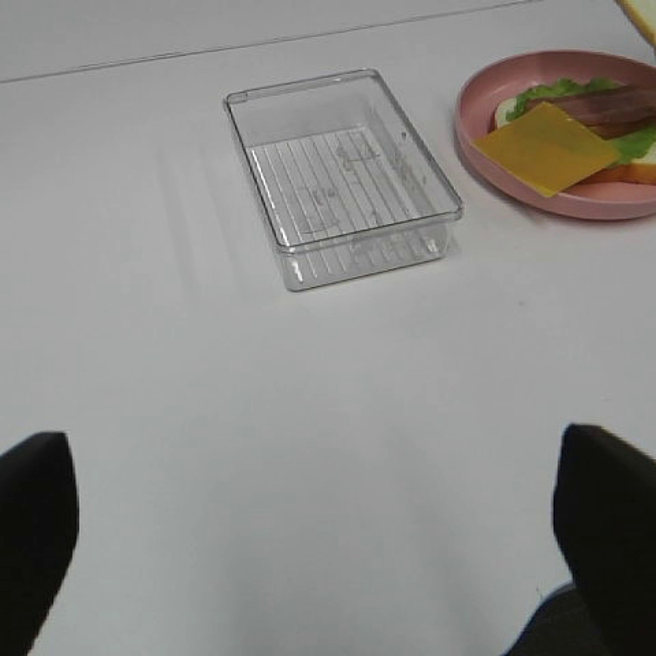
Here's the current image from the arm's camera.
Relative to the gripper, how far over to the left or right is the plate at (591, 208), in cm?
20.9cm right.
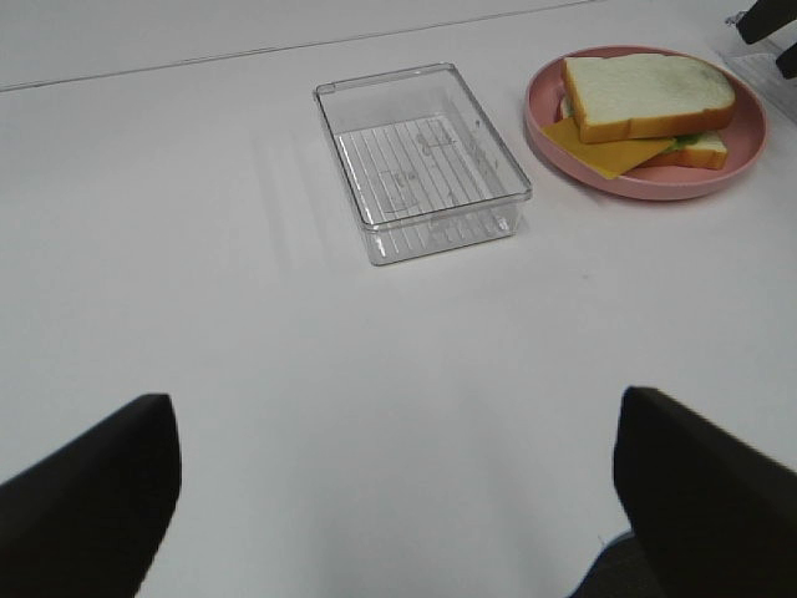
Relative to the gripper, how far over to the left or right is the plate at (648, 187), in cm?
20.8cm right.
